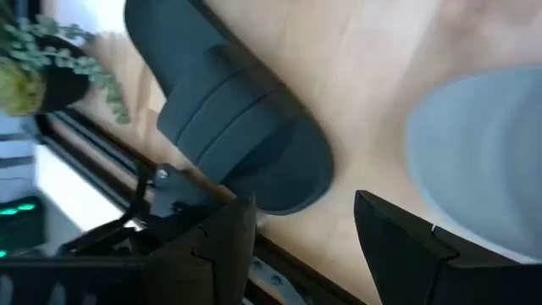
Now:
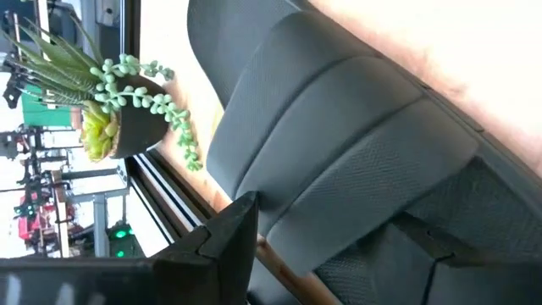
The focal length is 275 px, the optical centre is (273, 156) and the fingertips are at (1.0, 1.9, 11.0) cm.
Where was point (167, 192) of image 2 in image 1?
[93, 142]
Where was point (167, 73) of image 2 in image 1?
[87, 37]
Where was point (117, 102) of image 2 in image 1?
[40, 61]
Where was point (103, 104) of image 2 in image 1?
[23, 62]
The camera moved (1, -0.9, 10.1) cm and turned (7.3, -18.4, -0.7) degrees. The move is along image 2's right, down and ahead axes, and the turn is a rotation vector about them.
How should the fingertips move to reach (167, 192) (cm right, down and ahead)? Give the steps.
In image 1: (93, 142)
Lens distortion: small
With the camera's turn undone = (93, 142) rotated by (-7.3, 18.4, 0.7) degrees = (200, 175)
Disparity in x = 200 - 167 = 33 px
Pixels from centre = 200 - 273 = -73 px
Depth = (focal length * move right - pixels from centre * move ahead) / disparity = (275 * 1 - (-73) * 10.1) / 33 = (275 - (-737.3)) / 33 = 1012.3 / 33 = 30.7 cm
Right of the camera = (x - centre x) * depth / focal length = (167 - 273) * 30.7 / 275 = -11.8 cm
Down from the camera = (y - centre y) * depth / focal length = (192 - 156) * 30.7 / 275 = 4.0 cm
From the fingertips = (right, down, depth) - fingertips = (-11.8, 4.0, 30.7) - (1.0, 1.9, 11.0) = (-12.8, 2.1, 19.7) cm
Would closing now pinch that exact spot? no
